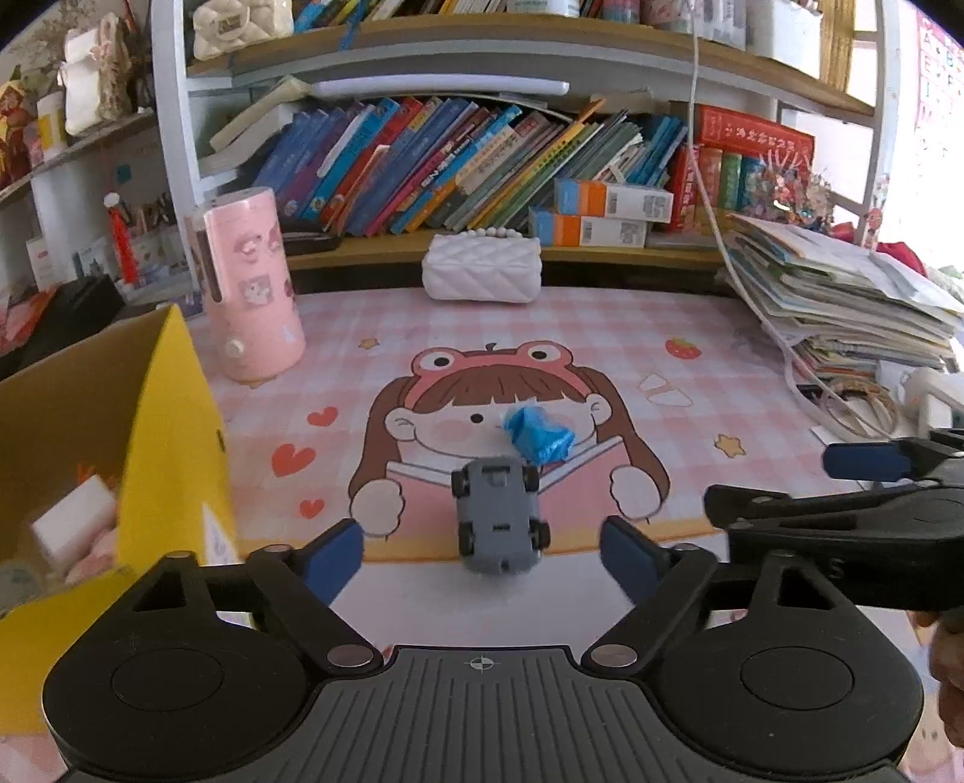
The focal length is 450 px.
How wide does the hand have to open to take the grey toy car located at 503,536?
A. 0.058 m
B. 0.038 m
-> B
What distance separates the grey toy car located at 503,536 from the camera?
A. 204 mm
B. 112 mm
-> A
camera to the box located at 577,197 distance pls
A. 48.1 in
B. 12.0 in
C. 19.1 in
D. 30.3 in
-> C
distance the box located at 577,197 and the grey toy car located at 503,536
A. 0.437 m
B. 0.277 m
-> A
